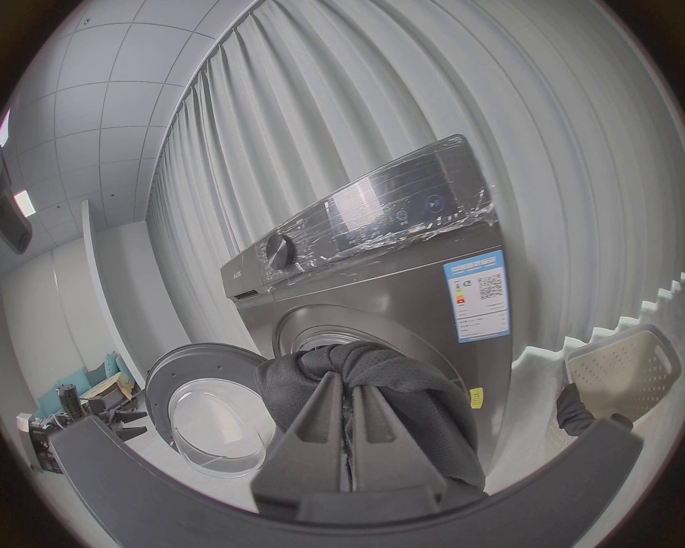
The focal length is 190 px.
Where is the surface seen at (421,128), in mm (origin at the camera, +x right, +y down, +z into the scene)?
(298, -548, 560)

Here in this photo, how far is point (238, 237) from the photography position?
1128 mm

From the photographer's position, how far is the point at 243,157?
3.091 ft

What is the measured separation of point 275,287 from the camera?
1.129 feet

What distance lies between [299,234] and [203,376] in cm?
42.5

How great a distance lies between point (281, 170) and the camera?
85.6cm

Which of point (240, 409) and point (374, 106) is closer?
point (240, 409)

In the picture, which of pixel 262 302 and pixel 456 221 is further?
pixel 262 302

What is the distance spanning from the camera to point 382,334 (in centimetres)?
27.3

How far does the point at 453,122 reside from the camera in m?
0.495

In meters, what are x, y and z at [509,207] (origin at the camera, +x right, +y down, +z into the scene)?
(0.607, -0.239, 0.514)

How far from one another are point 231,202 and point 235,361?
109.7cm

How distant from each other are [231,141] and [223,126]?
0.617 ft

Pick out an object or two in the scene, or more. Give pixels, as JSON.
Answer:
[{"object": "cream laundry basket", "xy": [629, 368]}]

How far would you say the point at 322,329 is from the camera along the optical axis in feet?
1.119

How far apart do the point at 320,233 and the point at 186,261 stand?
241.2cm

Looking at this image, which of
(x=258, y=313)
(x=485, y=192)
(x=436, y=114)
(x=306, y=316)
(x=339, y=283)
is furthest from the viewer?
(x=436, y=114)

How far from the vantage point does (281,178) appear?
87.9 cm
